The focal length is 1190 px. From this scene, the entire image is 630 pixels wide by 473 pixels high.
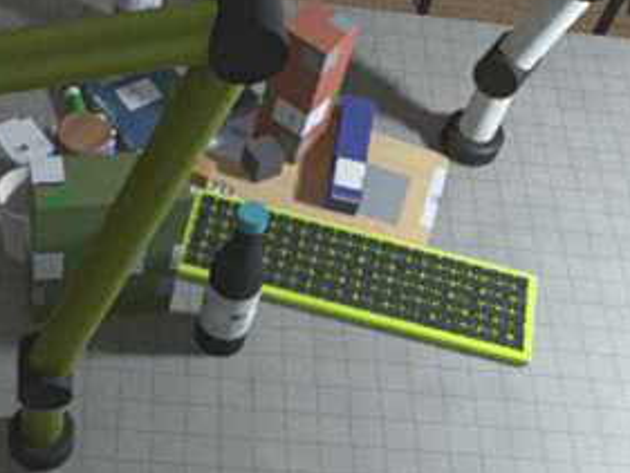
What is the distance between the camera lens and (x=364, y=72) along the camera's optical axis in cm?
167.9

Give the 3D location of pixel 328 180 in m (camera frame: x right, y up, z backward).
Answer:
(0.017, 0.072, -1.540)

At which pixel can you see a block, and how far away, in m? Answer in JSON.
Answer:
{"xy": [263, 158], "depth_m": 1.489}

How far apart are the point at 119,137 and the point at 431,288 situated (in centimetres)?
43.7

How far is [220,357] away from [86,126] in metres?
0.306

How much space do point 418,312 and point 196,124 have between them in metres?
0.647

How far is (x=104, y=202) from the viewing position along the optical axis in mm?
1178

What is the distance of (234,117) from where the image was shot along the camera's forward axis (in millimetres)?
1572

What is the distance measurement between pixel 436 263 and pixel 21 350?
1.860 feet

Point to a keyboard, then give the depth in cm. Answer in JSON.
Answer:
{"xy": [375, 279], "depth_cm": 144.2}

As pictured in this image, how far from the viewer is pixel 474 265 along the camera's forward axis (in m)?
1.484

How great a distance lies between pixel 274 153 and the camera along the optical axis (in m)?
1.498

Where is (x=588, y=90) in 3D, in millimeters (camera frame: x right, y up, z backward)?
(388, 206, -1751)

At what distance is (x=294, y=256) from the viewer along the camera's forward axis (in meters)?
1.433

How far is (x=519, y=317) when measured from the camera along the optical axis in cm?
145.0

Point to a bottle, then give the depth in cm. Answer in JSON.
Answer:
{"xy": [234, 285], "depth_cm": 123.7}

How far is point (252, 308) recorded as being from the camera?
4.218ft

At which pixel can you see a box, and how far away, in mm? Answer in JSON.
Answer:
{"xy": [306, 79], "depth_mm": 1435}

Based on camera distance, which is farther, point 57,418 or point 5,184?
point 5,184
